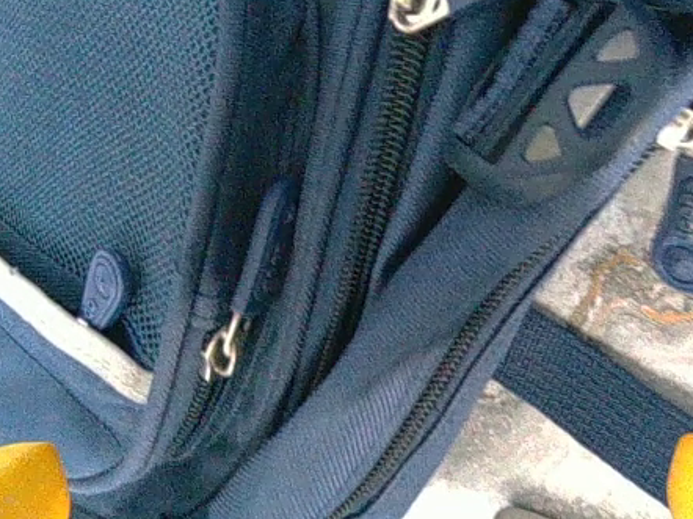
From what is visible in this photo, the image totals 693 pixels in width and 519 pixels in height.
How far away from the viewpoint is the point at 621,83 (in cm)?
8.2

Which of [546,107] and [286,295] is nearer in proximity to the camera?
[546,107]

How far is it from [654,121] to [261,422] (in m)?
0.102

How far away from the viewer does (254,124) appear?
123 millimetres

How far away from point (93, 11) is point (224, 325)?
0.079 metres

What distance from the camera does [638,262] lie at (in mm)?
131

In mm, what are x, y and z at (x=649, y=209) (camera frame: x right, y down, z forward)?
(64, -11, 127)

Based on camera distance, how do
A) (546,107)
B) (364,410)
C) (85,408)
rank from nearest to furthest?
1. (546,107)
2. (364,410)
3. (85,408)

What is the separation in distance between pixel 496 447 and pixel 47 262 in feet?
0.429

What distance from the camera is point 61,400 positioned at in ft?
0.556

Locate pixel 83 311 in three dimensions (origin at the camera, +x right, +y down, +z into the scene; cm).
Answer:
(-6.5, 1.3, 15.4)

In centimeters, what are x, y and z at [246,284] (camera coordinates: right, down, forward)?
(-2.1, 0.5, 13.1)

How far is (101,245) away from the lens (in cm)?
15.0

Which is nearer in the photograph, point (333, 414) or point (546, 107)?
point (546, 107)

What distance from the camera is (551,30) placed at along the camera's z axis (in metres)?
0.088

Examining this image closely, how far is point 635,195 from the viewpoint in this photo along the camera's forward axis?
128mm

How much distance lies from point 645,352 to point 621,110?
2.77 inches

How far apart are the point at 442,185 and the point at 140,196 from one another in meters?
0.069

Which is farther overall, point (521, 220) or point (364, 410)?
point (364, 410)

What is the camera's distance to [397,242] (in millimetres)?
115

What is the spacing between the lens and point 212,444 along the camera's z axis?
155 mm

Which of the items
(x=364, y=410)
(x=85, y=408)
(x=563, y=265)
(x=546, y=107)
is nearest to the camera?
(x=546, y=107)

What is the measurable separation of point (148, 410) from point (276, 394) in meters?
0.030
